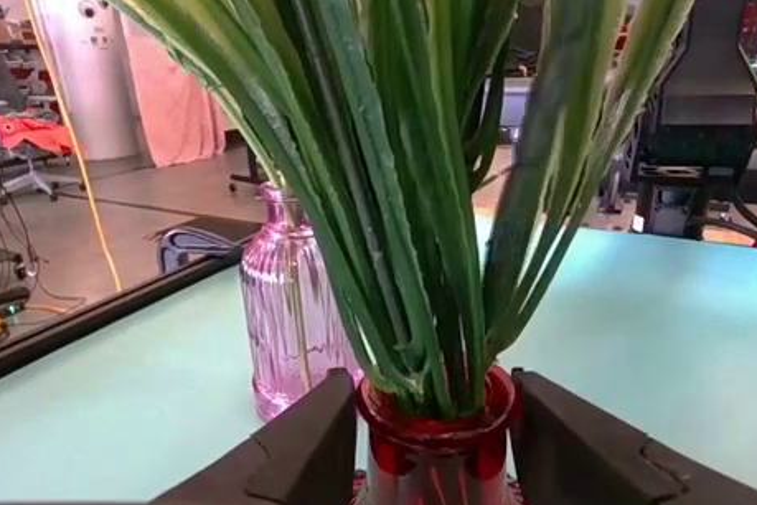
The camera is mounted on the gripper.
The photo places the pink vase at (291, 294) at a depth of 26 cm.
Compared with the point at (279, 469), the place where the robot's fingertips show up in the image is higher.
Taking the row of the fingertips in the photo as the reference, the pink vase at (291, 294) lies above it.
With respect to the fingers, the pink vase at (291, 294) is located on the left.
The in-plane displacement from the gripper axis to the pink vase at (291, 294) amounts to 6 cm left and 3 cm down.
